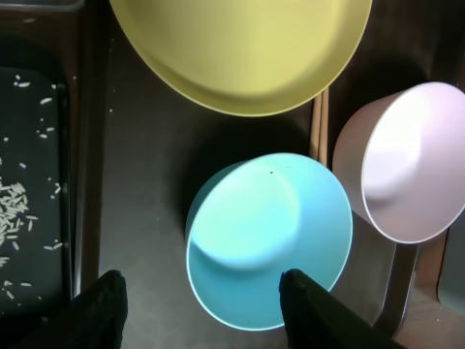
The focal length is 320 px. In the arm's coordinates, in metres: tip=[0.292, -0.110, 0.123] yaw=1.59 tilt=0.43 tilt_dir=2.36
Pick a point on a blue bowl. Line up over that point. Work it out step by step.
Blue bowl: at (266, 233)
Spot straight below the gripper: (139, 195)
Error right in the image ≈ 0.099 m
Error up in the image ≈ -0.037 m
Image right, in the arm's axes = (cos(yaw), sin(yaw)) = (cos(1.59), sin(1.59)) = (-0.019, 1.000)
Image up, in the arm's axes = (-sin(yaw), cos(yaw)) = (-1.000, -0.019)
Move = error right × image right + error up × image up = 0.099 × (-0.019, 1.000) + (-0.037) × (-1.000, -0.019) = (0.035, 0.100) m
New position = tip + move = (0.292, -0.110) + (0.035, 0.100) = (0.327, -0.010) m
Length of the move = √(0.035² + 0.100²) = 0.106 m
Already lined up (within 0.02 m)? 0.106 ≥ 0.02, so no
